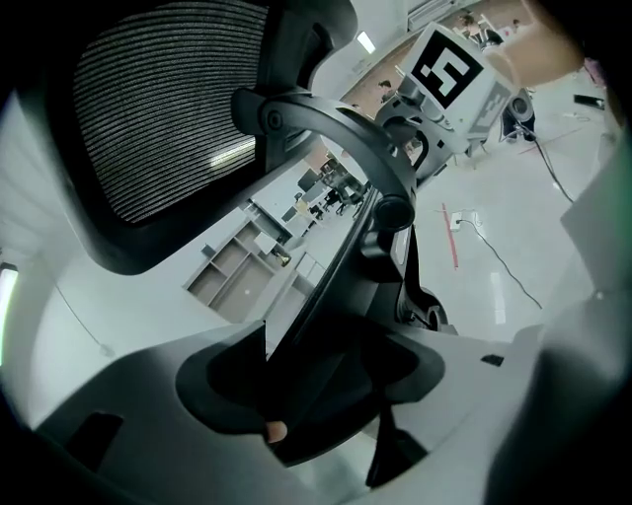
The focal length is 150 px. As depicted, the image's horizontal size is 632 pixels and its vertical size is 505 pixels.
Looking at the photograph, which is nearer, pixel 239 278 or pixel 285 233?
pixel 239 278

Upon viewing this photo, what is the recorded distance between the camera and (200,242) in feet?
3.78

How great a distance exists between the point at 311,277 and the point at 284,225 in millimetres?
3754

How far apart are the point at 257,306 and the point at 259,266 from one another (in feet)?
1.29

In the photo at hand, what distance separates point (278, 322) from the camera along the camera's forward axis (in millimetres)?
1361

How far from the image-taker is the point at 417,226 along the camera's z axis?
142.5 centimetres

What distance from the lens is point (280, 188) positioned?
488.2 centimetres

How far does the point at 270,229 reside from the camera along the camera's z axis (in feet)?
15.35

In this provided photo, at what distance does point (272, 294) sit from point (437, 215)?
177.2 centimetres

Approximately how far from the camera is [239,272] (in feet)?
4.29

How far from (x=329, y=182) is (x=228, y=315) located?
231.7 centimetres

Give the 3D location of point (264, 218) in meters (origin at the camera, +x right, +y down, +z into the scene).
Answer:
(-1.646, -1.056, 4.616)

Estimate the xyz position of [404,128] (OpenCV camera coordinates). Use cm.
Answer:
(11.5, -15.9, 14.3)

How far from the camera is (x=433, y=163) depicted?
13.6 centimetres

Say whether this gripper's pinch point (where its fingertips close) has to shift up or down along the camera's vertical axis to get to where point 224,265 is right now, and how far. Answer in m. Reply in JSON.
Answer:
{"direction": "down", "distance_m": 0.080}

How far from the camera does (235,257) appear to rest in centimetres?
129.2

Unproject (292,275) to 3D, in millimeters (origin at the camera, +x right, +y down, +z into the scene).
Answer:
(-182, 202, 1196)

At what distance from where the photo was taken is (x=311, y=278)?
131.0cm

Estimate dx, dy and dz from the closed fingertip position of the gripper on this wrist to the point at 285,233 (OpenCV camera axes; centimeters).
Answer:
(-99.0, -65.3, 481.6)

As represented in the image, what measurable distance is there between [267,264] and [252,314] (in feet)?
1.57

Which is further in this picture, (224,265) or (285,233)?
(285,233)

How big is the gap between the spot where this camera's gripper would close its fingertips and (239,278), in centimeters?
140.2

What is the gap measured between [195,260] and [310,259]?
1029 millimetres
